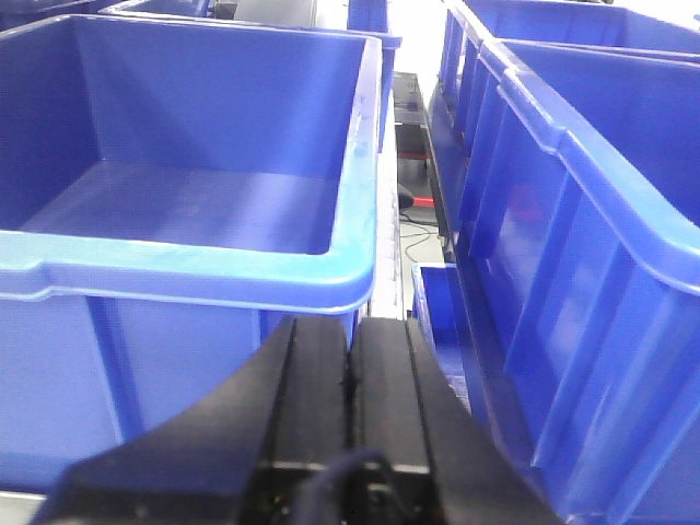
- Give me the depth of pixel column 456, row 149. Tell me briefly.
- Pixel column 456, row 149 appears at a camera distance of 75.0 centimetres.
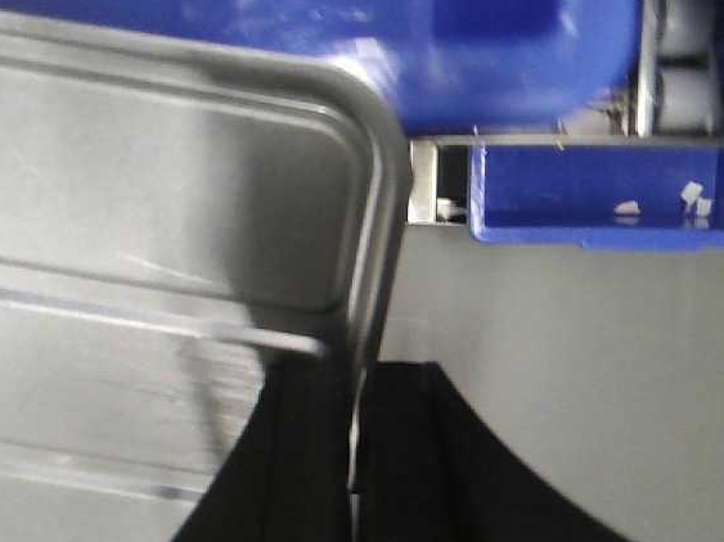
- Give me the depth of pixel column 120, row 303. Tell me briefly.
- Pixel column 120, row 303 appears at a camera distance of 12.7 centimetres.
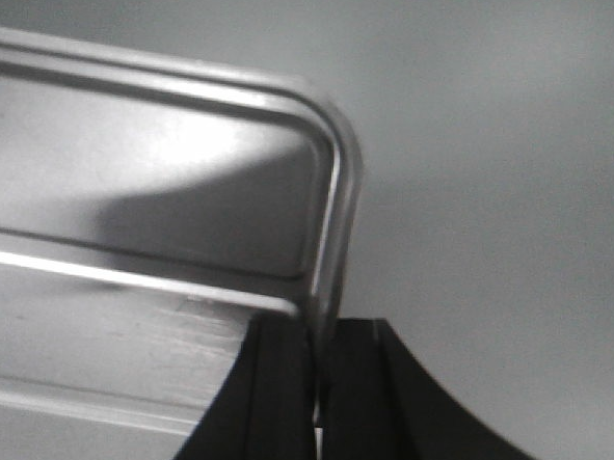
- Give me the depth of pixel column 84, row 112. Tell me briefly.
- Pixel column 84, row 112 appears at a camera distance of 11.9 centimetres.
